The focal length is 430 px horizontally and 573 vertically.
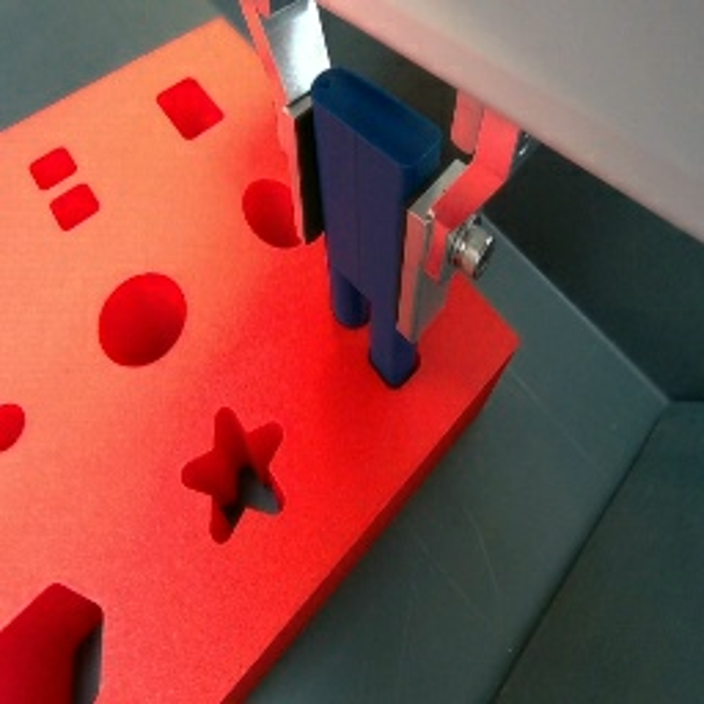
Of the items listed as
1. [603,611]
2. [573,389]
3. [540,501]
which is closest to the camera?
[603,611]

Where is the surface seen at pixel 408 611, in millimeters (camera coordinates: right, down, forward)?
(28, 84, 184)

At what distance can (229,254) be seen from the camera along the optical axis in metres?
0.19

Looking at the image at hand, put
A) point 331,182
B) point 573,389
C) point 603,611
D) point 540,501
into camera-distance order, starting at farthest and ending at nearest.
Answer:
1. point 573,389
2. point 540,501
3. point 603,611
4. point 331,182

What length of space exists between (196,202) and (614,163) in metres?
0.18

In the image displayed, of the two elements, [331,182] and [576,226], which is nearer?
[331,182]

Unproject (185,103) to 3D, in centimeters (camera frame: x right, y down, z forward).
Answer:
(-9.1, -10.7, 24.3)

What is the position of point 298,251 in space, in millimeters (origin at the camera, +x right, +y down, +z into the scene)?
(-21, -34, 193)

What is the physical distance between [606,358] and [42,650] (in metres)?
0.27

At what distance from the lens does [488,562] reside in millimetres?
192

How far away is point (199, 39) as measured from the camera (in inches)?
9.87

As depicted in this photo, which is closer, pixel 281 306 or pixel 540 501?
pixel 281 306

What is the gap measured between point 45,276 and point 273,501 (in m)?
0.12

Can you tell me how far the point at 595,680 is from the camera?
15.5 centimetres

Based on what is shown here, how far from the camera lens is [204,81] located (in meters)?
0.24

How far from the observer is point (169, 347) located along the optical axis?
0.22 meters

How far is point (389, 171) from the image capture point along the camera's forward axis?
110mm

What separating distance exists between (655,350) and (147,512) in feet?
0.80

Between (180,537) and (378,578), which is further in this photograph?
(378,578)

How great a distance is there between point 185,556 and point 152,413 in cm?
4.3

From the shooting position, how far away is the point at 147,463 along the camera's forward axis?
0.505 ft

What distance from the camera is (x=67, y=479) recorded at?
0.494 ft

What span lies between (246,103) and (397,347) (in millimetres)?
145
